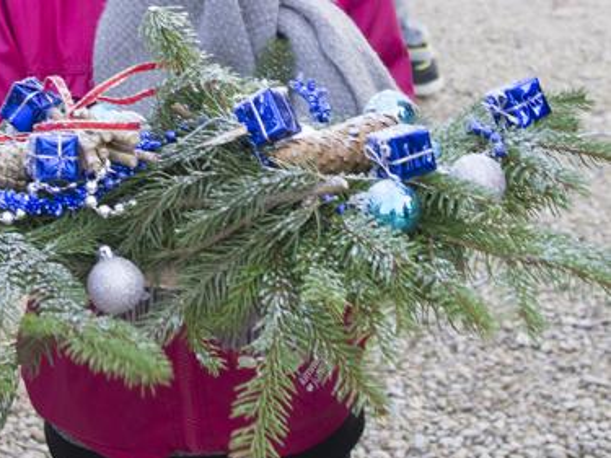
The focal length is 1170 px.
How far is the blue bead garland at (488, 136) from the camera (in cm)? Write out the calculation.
Edges: (471, 119), (506, 156)
Physical size ~ 5.4 cm
Size in pixels = sqrt((506 - 471)**2 + (156 - 119)**2) = 51 px
Depth = focal length * physical size / size in pixels = 1170 * 5.4 / 51 = 123.9 cm
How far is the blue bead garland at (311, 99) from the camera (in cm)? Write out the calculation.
Edges: (297, 76), (329, 121)
Physical size ~ 6.1 cm
Size in pixels = sqrt((329 - 297)**2 + (121 - 76)**2) = 55 px
Depth = focal length * physical size / size in pixels = 1170 * 6.1 / 55 = 129.8 cm
